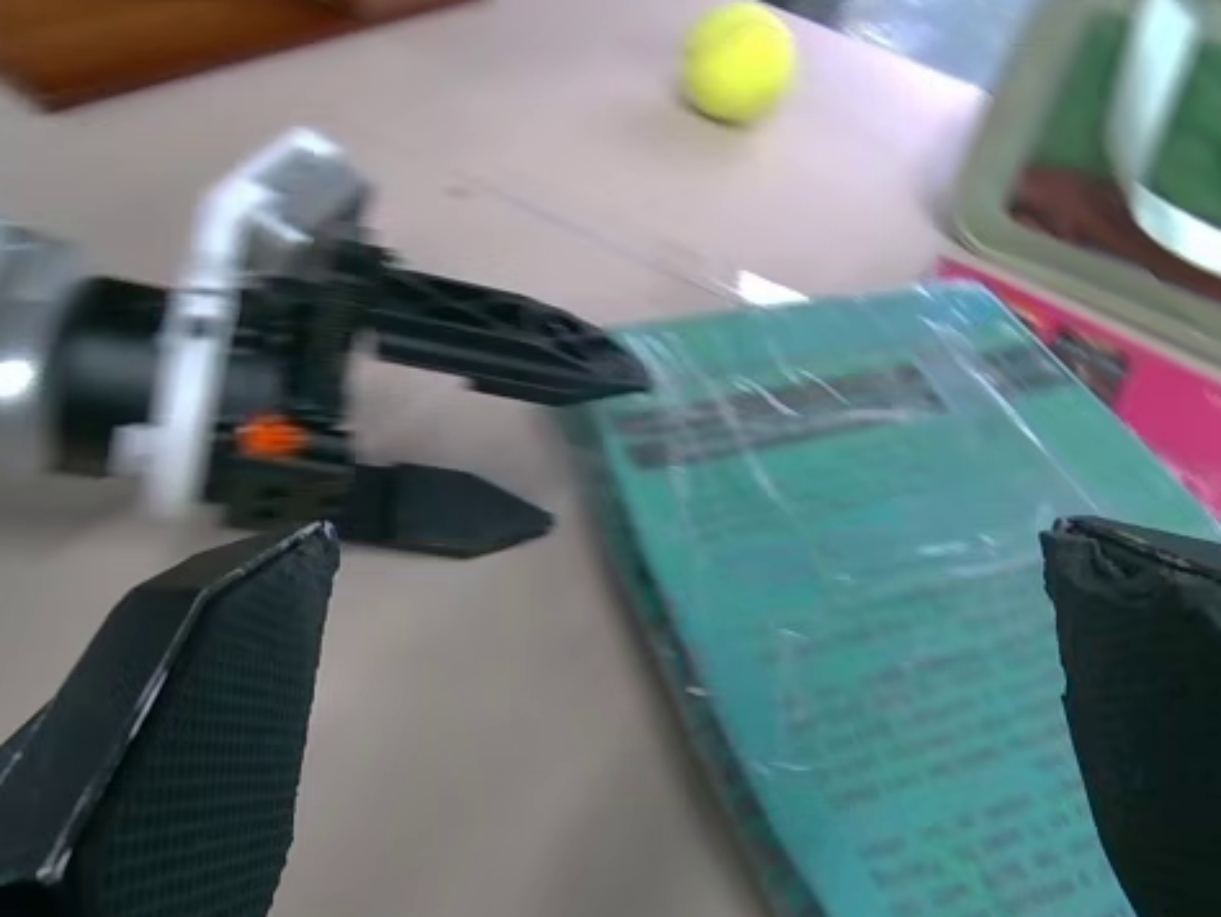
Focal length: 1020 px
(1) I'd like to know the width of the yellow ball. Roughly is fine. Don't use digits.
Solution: Fifty-seven millimetres.
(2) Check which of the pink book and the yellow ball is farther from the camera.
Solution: The yellow ball.
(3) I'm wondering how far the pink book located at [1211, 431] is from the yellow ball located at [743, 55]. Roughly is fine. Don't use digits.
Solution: Two hundred eighty-eight millimetres.
